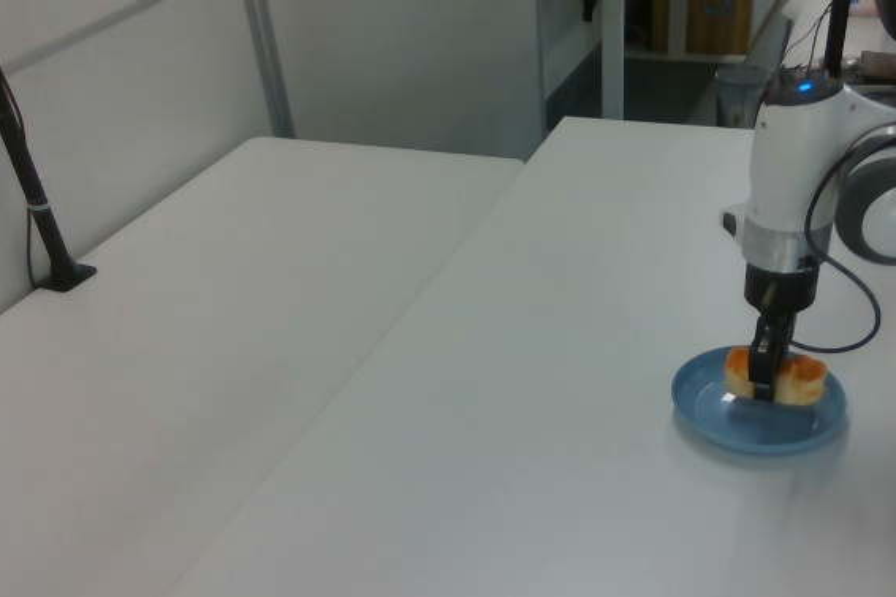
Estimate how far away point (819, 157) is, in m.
0.90
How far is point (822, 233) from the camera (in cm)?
95.9
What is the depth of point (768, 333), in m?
1.03
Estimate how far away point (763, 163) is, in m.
0.93
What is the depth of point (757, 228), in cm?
96.9
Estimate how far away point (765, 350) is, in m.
1.02
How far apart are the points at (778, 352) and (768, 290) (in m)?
0.09
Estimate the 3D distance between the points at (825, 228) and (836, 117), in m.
0.12
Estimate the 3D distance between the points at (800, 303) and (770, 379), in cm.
9.1
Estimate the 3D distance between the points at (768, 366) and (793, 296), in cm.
8.0
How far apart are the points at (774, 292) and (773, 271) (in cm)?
2.3
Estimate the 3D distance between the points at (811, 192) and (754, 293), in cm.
13.4
